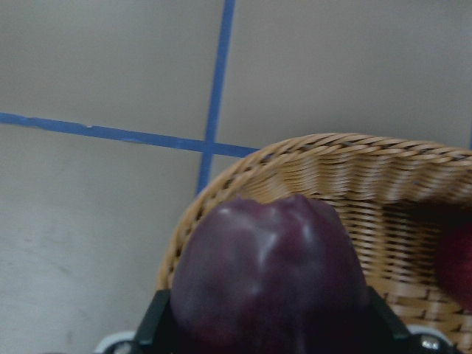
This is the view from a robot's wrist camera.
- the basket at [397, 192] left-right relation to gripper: right
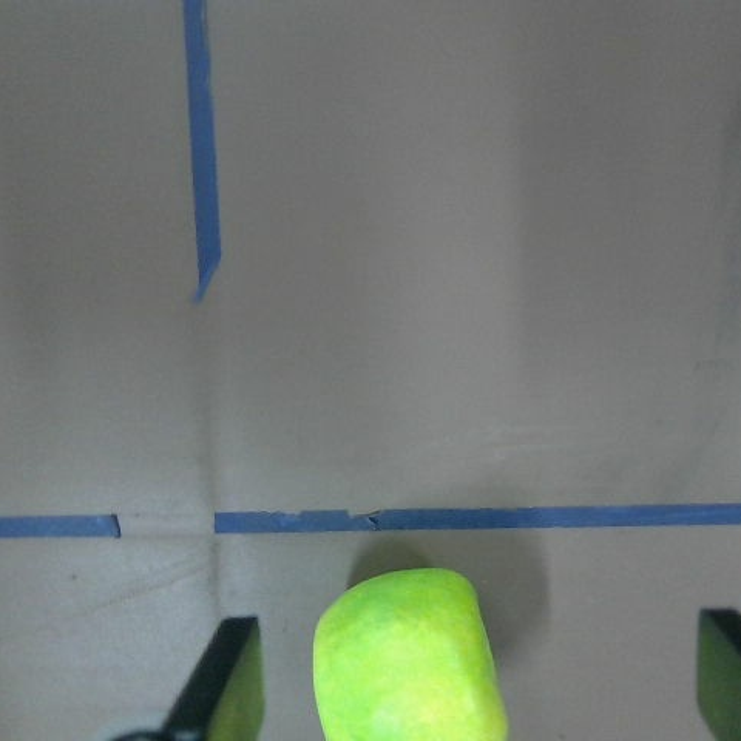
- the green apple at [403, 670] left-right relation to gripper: left
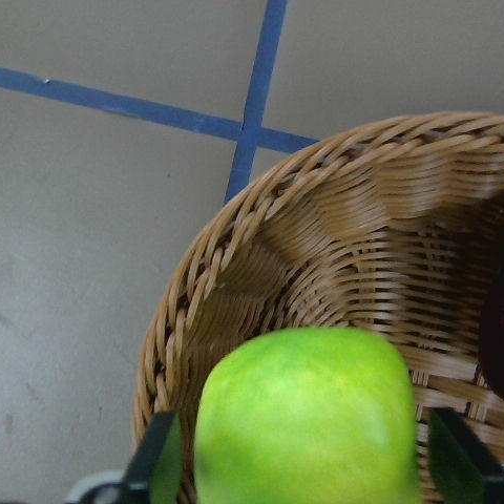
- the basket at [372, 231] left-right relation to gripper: right
